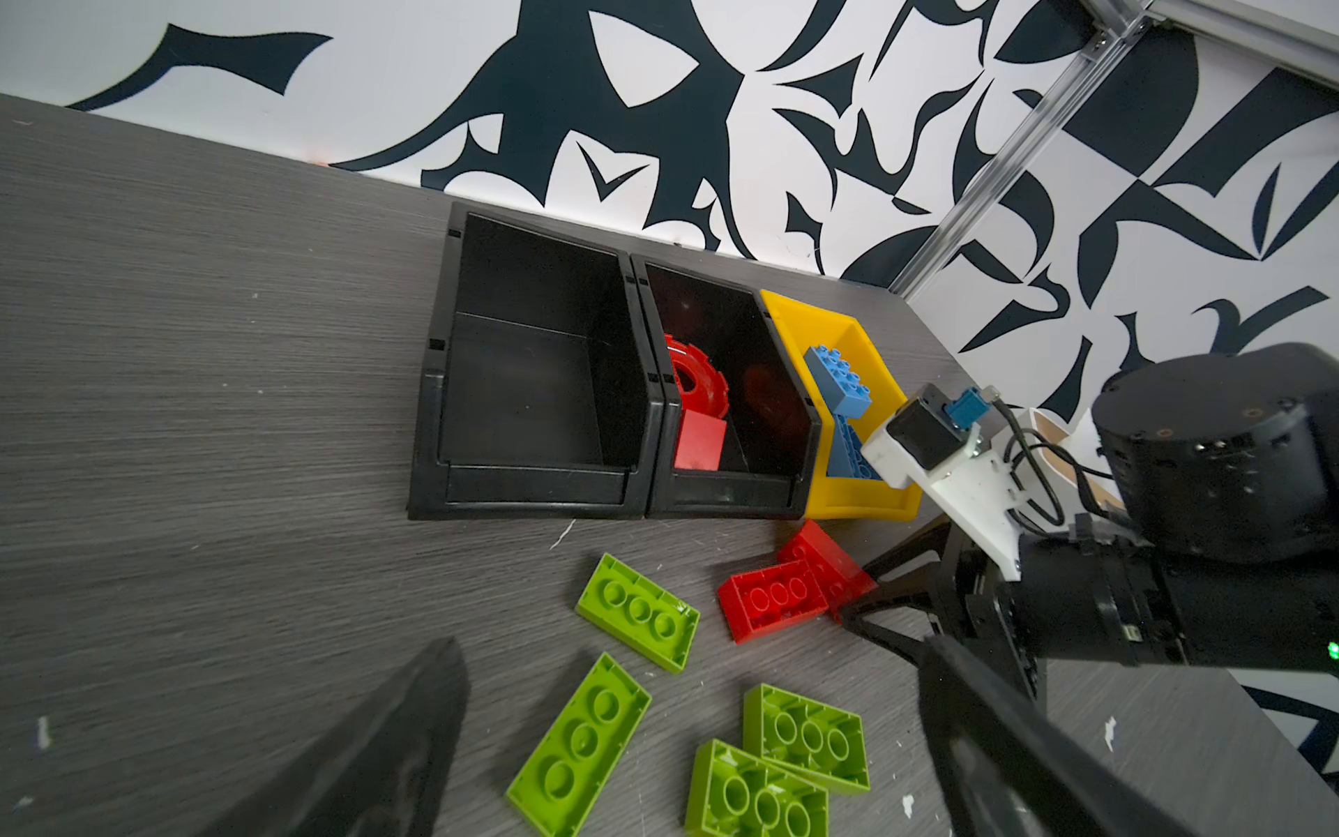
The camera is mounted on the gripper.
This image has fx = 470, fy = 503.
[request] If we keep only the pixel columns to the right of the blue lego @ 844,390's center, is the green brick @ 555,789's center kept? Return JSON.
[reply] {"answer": "no"}
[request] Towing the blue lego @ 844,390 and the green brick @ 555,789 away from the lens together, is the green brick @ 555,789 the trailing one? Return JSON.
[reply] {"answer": "yes"}
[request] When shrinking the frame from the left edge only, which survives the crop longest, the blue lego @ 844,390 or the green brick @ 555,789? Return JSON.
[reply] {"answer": "the blue lego"}
